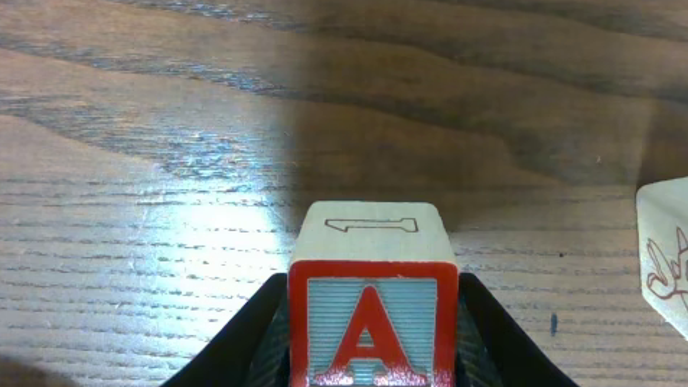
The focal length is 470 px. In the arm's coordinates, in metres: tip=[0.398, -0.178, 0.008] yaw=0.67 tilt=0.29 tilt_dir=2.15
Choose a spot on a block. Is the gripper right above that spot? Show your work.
Block: at (372, 273)
Going straight down, the gripper lands at: (363, 297)
Gap right in the picture ~ 0.002 m
Gap up in the picture ~ 0.012 m
Picture right, in the arm's axes = (cos(yaw), sin(yaw)) = (cos(0.67), sin(0.67)) = (0.784, 0.621)
Picture up, in the arm's axes = (-sin(yaw), cos(yaw)) = (-0.621, 0.784)
Move = gap right * picture right + gap up * picture up = 0.002 * (0.784, 0.621) + 0.012 * (-0.621, 0.784) = (-0.006, 0.011) m
Goal = tip + move = (0.398, -0.178) + (-0.006, 0.011) = (0.392, -0.167) m
Length of the move = sqrt((-0.006)**2 + 0.011**2) = 0.013 m
Lined up (within 0.02 m)? 0.013 < 0.02, so yes
